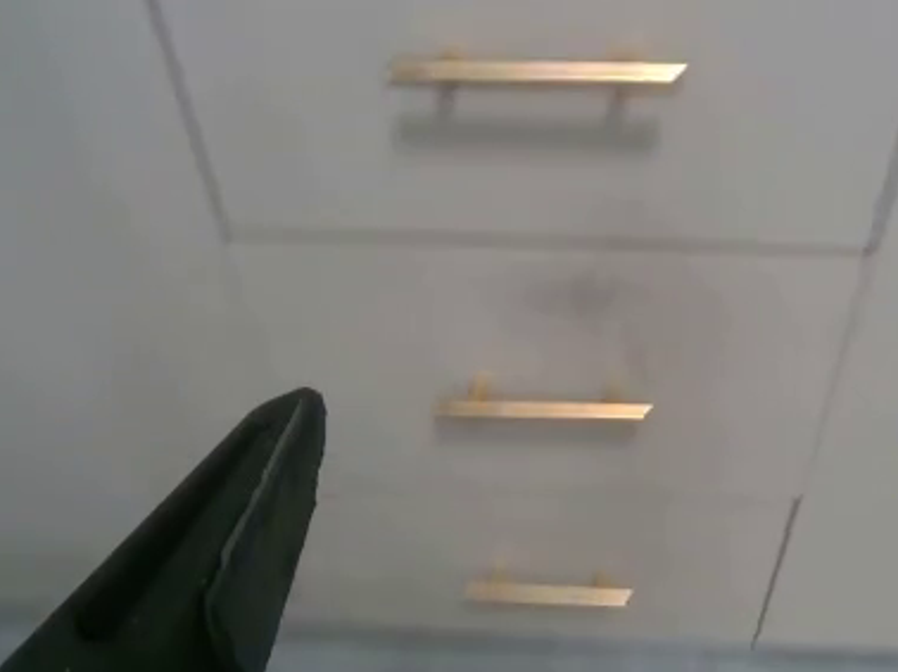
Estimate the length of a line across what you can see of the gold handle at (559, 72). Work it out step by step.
Real size ≈ 15.8 cm
Endpoints: (390, 70), (680, 74)
Apparent size = √((680 − 390)² + (74 − 70)²) = 290 px
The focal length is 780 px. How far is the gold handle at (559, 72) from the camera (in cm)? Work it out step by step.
Depth = focal length × real size ÷ apparent size = 780 × 15.8 ÷ 290 = 42.5 cm
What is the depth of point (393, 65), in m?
0.42
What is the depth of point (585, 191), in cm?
47.6
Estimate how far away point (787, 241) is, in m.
0.50
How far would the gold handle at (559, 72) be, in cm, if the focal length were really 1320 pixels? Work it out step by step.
Depth = focal length × real size ÷ apparent size = 1320 × 15.8 ÷ 290 = 71.9 cm
